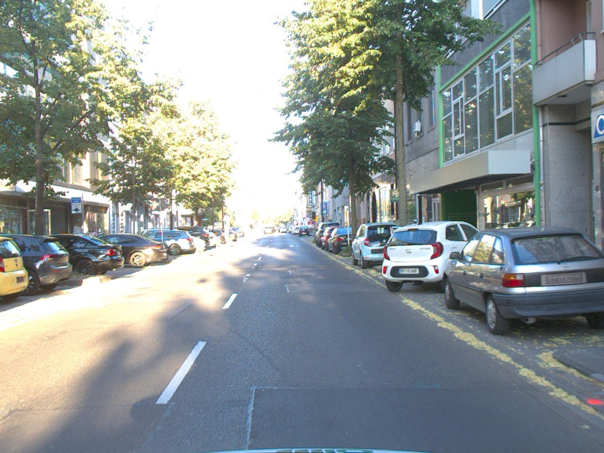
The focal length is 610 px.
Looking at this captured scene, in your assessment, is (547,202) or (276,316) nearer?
(276,316)

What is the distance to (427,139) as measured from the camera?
29.0 m

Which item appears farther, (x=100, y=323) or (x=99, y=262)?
(x=99, y=262)

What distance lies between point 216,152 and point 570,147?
36290mm

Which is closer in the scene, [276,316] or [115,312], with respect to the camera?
[276,316]

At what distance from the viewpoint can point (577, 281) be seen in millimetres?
7986

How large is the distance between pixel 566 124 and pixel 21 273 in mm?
13857

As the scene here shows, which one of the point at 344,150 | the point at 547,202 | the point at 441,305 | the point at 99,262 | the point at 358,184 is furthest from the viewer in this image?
the point at 358,184

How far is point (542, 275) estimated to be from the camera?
8.02m

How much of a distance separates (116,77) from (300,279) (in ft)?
24.8

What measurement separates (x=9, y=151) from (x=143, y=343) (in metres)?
12.9

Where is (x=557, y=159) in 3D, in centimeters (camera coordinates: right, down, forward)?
(667, -168, 1602)

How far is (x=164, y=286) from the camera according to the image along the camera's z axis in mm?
16838

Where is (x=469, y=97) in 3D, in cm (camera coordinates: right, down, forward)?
(722, -528, 2638)

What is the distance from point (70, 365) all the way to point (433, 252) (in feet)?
27.7

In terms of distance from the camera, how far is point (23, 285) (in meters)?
13.5

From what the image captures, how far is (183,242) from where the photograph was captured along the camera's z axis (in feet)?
122

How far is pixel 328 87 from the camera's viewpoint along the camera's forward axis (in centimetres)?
1830

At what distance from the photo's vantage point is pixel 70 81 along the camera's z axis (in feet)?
58.5

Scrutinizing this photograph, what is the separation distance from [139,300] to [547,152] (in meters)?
11.0

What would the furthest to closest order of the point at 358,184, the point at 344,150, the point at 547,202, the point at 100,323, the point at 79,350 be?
the point at 358,184 → the point at 344,150 → the point at 547,202 → the point at 100,323 → the point at 79,350

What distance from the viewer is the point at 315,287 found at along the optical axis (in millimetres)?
15580

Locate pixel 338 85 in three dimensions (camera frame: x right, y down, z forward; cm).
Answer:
(101, -375, 1708)
